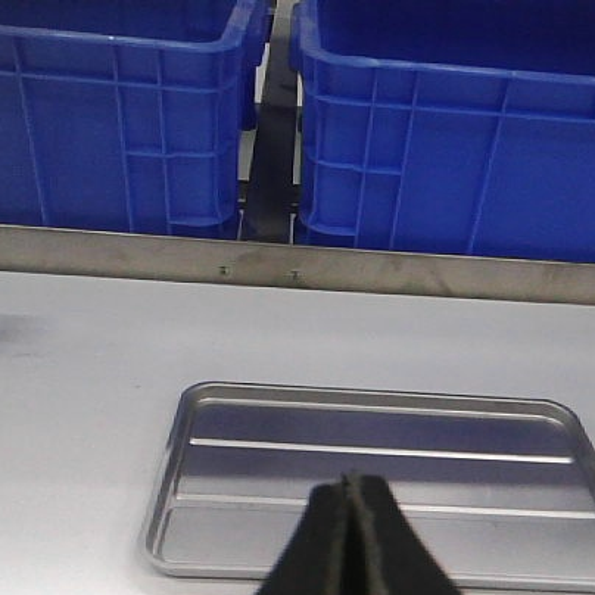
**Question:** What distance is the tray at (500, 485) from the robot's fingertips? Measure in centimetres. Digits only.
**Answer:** 29.1

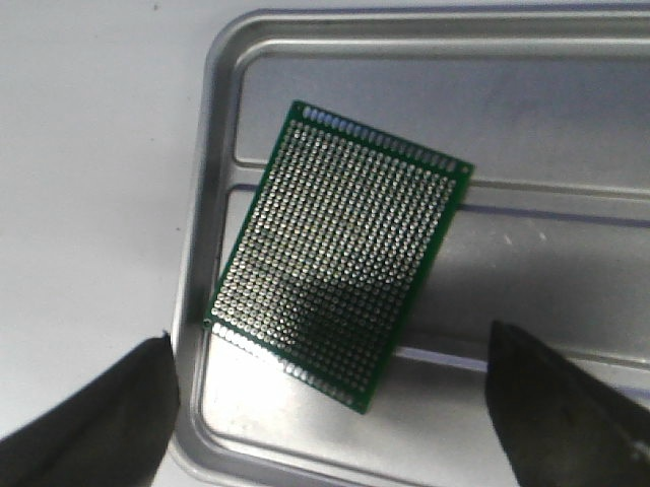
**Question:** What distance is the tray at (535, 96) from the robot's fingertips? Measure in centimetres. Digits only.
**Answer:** 9.6

